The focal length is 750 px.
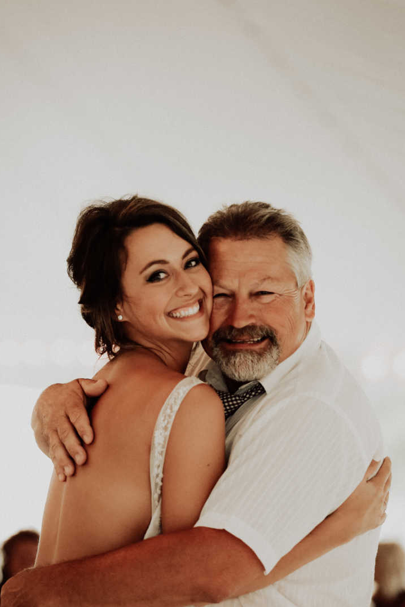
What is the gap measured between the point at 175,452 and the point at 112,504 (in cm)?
21

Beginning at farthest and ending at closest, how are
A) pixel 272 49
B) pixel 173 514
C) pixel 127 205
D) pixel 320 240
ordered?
pixel 320 240, pixel 272 49, pixel 127 205, pixel 173 514

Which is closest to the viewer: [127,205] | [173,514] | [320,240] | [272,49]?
[173,514]

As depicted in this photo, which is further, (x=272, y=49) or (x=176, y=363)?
(x=272, y=49)

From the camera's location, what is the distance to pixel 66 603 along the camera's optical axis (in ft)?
5.17

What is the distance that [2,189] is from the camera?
17.6ft

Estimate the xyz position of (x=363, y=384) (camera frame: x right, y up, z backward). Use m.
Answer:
(1.40, -0.71, -6.51)

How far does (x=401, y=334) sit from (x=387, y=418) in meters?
1.94

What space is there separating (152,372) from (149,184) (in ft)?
13.5

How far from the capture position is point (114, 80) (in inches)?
194

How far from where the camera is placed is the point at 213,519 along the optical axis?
1471 mm

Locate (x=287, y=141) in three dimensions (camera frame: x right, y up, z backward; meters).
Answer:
(0.59, 1.12, -5.21)

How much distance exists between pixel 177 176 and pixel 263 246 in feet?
11.9

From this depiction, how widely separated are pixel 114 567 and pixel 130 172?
14.1ft

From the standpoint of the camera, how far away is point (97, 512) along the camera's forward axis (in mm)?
1648

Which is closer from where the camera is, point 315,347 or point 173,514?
point 173,514

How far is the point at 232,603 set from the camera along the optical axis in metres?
1.60

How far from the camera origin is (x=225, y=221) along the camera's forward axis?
211 cm

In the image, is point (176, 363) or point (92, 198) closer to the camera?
point (176, 363)

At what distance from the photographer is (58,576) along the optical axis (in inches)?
63.2

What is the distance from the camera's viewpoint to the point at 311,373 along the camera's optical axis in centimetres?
178

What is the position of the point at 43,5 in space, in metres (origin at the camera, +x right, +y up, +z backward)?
(-0.98, 1.83, -4.64)

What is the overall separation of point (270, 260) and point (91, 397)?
0.61 m
